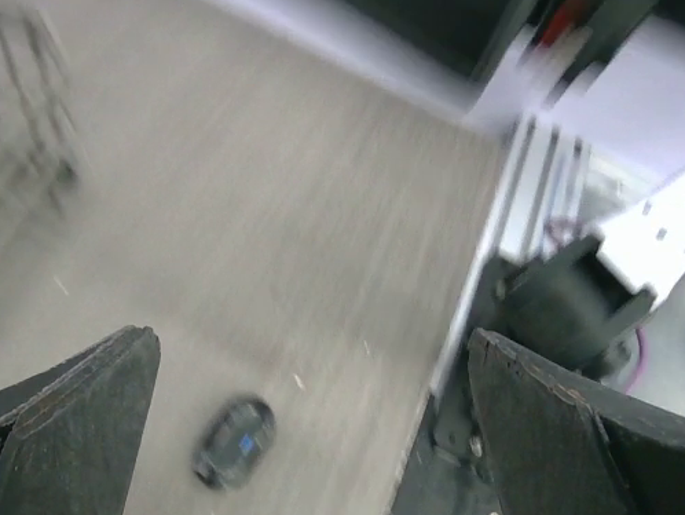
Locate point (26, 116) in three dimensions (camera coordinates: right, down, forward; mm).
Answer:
(-273, -122, 458)

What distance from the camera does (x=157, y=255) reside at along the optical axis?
0.425 m

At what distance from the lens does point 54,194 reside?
16.84 inches

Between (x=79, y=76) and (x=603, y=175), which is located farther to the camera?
(x=603, y=175)

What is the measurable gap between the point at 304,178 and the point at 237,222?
0.082m

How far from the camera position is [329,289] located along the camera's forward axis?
45.2 cm

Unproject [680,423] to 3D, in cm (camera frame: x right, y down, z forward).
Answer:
(5.2, 2.6, 8.3)

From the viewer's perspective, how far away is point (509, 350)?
0.122m

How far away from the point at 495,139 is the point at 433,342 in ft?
0.880

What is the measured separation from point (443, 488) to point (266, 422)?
0.142m

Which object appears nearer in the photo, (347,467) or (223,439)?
(223,439)

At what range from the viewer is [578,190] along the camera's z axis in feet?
1.949

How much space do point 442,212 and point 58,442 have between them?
0.467 m

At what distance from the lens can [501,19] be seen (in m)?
0.119

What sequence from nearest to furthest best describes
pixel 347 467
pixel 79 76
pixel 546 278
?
pixel 546 278, pixel 347 467, pixel 79 76

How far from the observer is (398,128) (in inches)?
22.55

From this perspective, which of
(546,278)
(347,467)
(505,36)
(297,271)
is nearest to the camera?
(505,36)

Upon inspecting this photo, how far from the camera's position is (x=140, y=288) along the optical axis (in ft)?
1.337

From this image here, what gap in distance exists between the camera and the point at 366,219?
1.639 feet

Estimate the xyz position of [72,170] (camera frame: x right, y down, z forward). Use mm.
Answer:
(-225, -73, 443)

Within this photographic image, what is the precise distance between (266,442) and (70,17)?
1.496ft

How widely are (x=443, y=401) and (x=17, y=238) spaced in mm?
351

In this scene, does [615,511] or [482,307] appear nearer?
[615,511]
